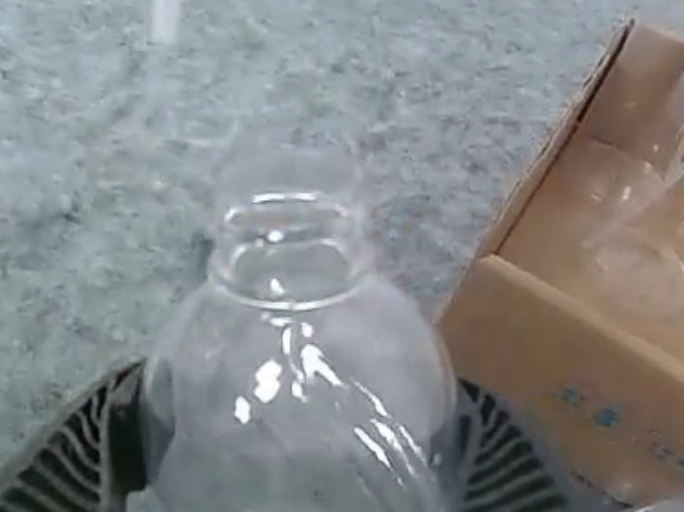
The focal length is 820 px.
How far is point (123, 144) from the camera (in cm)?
27.0
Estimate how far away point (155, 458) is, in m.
0.115
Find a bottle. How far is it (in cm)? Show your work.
Position in the image: (298, 383)
Edges: (143, 395), (455, 395)
Span in the image = 455 - 143 = 312 px
Physical span ~ 4.4 cm
Distance = focal length * physical span / span in the image = 820 * 4.4 / 312 = 11.6 cm
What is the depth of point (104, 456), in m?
0.107
